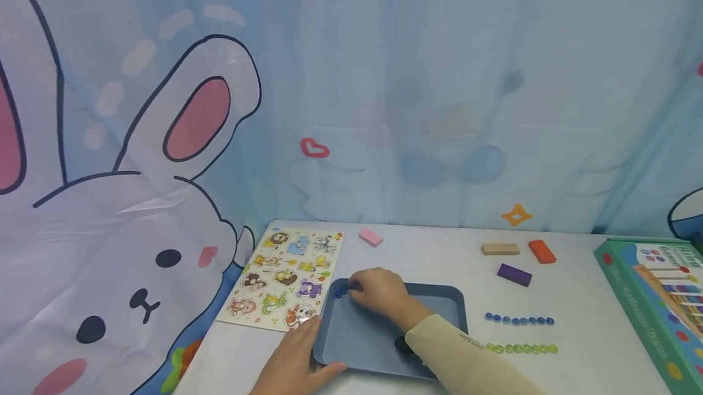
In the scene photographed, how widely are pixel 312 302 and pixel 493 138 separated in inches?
20.63

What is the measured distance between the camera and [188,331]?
58.9cm

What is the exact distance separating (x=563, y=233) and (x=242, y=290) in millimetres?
769

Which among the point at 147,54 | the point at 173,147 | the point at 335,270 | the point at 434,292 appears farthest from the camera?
the point at 335,270

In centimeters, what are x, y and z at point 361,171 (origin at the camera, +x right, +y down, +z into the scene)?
(2.2, -6.8, 69.2)

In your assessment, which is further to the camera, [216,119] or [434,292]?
[434,292]

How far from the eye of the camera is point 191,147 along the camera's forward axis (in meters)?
0.506

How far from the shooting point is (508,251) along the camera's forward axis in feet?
2.195

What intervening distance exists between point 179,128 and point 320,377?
0.504 meters

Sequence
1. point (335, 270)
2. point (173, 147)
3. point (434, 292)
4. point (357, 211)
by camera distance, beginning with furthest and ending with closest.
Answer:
1. point (357, 211)
2. point (335, 270)
3. point (434, 292)
4. point (173, 147)

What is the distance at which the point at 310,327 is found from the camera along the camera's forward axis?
1.769 feet

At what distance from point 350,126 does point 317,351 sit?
49.4 centimetres

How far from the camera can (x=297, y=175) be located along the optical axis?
0.737 m

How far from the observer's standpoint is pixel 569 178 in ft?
1.915

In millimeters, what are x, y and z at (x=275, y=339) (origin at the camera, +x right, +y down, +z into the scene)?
(-150, 312, 583)

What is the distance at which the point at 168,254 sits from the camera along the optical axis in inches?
21.01

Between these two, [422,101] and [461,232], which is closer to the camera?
[422,101]

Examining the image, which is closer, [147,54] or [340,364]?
[147,54]

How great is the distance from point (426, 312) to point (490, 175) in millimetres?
347

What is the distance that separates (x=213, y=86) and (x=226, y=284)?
0.470 meters

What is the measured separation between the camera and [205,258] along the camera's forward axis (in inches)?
23.59

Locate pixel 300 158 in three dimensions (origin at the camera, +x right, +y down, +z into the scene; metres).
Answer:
(-0.120, -0.101, 0.700)

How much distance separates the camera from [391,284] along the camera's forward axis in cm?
53.6
